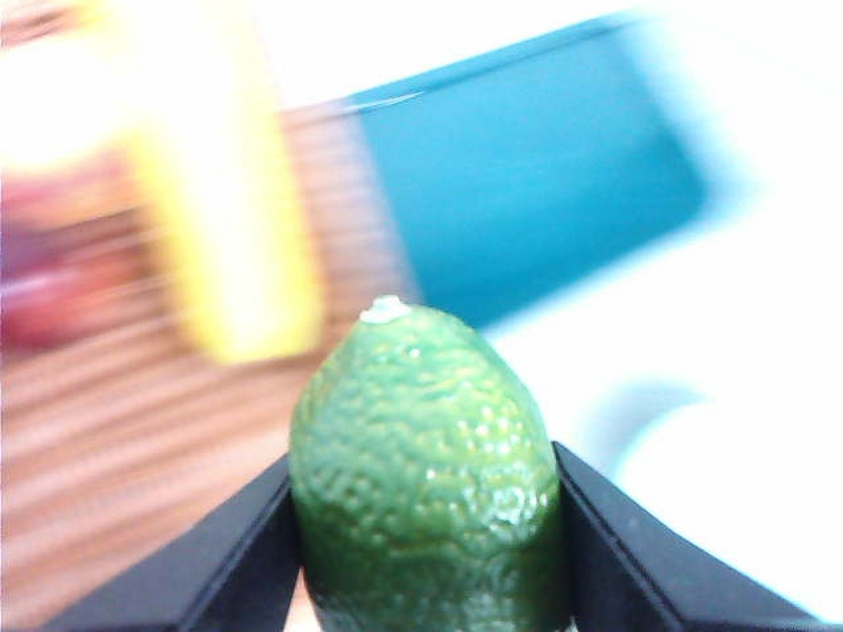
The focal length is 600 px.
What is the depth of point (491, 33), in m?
0.374
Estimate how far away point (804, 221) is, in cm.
39.0
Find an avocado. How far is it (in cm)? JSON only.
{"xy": [430, 462], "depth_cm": 8.5}
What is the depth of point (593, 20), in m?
0.393
